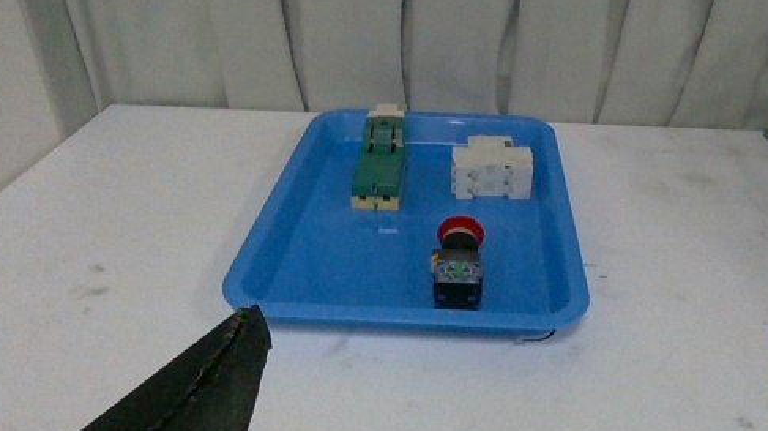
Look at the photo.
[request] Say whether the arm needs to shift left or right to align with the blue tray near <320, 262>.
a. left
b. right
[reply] a.
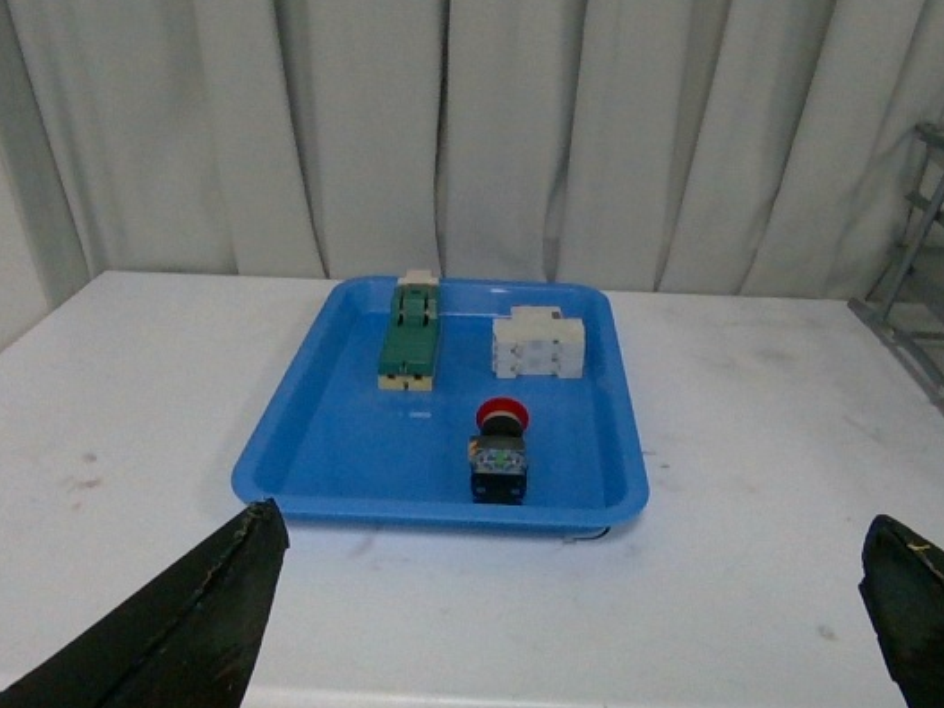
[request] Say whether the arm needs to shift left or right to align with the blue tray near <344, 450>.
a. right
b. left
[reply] b.
